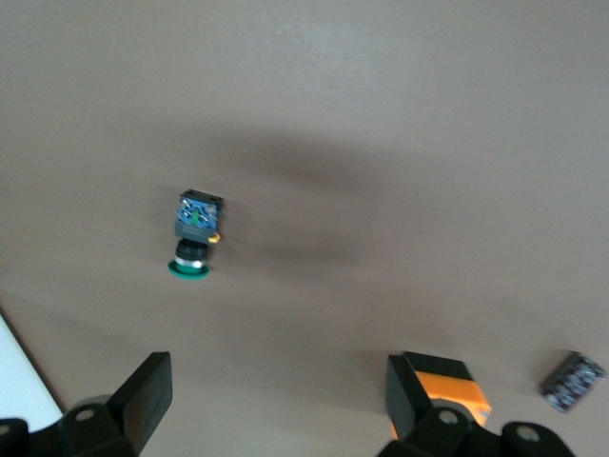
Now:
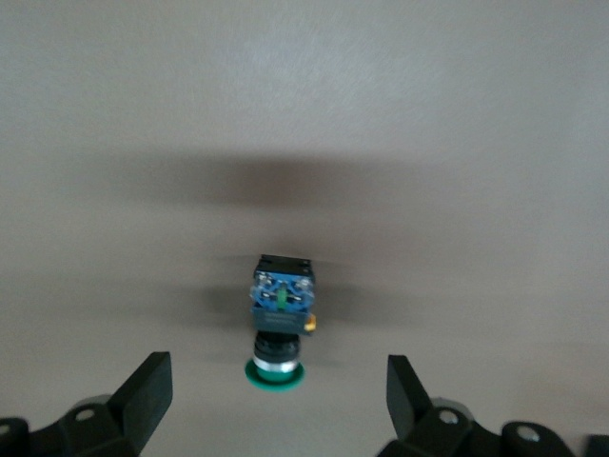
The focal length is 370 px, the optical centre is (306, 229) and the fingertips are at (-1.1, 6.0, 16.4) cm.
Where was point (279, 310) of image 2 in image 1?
[193, 225]
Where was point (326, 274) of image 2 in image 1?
[232, 209]
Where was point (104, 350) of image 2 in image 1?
[69, 238]
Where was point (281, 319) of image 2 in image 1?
[193, 231]
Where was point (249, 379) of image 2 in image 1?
[169, 269]
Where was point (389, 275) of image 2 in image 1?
[281, 218]
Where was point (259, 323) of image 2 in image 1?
[179, 231]
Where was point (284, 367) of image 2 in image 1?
[194, 264]
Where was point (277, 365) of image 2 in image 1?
[189, 262]
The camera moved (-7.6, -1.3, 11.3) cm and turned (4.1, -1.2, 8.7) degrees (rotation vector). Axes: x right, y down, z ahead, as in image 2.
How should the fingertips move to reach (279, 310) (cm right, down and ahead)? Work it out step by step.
In image 1: (193, 225)
Lens distortion: small
Without the rotation = (193, 225) rotated by (-4.1, 1.2, -8.7) degrees = (204, 268)
Disparity in x = 204 - 279 = -75 px
Pixels from centre = 204 - 306 = -102 px
Depth = (focal length * move right - pixels from centre * move ahead) / disparity = (370 * (-7.6) - (-102) * 11.3) / (-75) = (-2812 - (-1152.6)) / (-75) = -1659.4 / (-75) = 22.1 cm
Right of the camera = (x - centre x) * depth / focal length = (279 - 306) * 22.1 / 370 = -1.6 cm
Down from the camera = (y - centre y) * depth / focal length = (310 - 229) * 22.1 / 370 = 4.8 cm
Offset = (right, down, depth) - fingertips = (-1.6, 4.8, 22.1) - (-1.1, 6.0, 16.4) = (-0.5, -1.2, 5.7) cm
Between the fingers? no
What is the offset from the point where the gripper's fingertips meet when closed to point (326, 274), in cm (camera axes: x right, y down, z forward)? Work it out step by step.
In image 1: (232, 209)
Lens distortion: small
Without the rotation = (232, 209) rotated by (-4.1, 1.2, -8.7) degrees = (240, 246)
Disparity in x = 240 - 326 = -86 px
Pixels from centre = 240 - 306 = -66 px
Depth = (focal length * move right - pixels from centre * move ahead) / disparity = (370 * (-7.6) - (-66) * 11.3) / (-86) = (-2812 - (-745.8)) / (-86) = -2066.2 / (-86) = 24.0 cm
Right of the camera = (x - centre x) * depth / focal length = (326 - 306) * 24.0 / 370 = 1.3 cm
Down from the camera = (y - centre y) * depth / focal length = (274 - 229) * 24.0 / 370 = 2.9 cm
Offset = (right, down, depth) - fingertips = (1.3, 2.9, 24.0) - (-1.1, 6.0, 16.4) = (2.4, -3.1, 7.6) cm
Between the fingers? no
